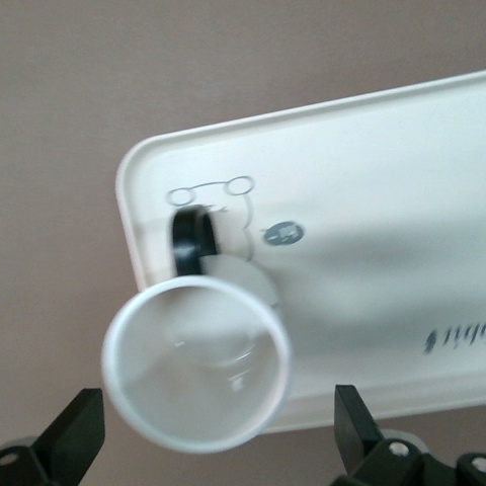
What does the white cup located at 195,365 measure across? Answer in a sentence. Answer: To grasp the white cup located at 195,365, the gripper must open about 10.1 centimeters.
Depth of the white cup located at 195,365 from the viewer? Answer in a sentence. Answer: Looking through the camera, the white cup located at 195,365 is about 26.2 centimeters away.
